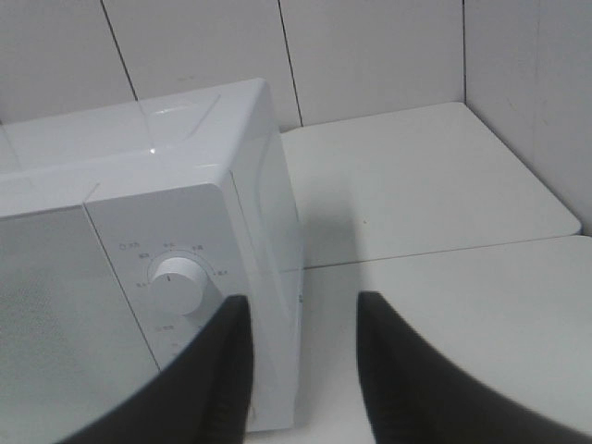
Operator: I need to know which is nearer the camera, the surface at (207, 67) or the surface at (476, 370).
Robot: surface at (476, 370)
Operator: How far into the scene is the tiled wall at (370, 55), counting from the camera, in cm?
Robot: 73.5
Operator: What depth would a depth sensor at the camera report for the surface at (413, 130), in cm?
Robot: 71.9
